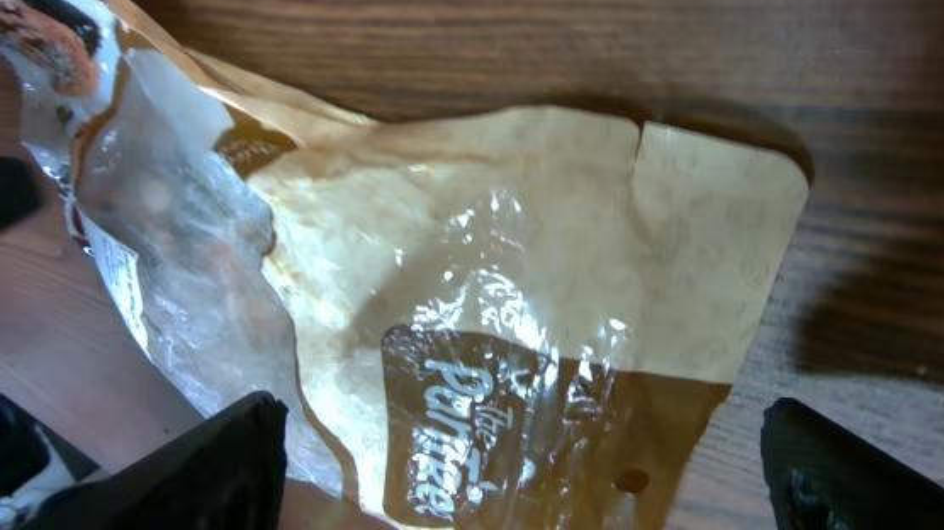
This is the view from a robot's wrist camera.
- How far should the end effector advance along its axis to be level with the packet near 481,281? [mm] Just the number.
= 26
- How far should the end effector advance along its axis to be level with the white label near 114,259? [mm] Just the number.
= 72
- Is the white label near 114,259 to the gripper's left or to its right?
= left
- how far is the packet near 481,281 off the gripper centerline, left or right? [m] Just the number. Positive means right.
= -0.012
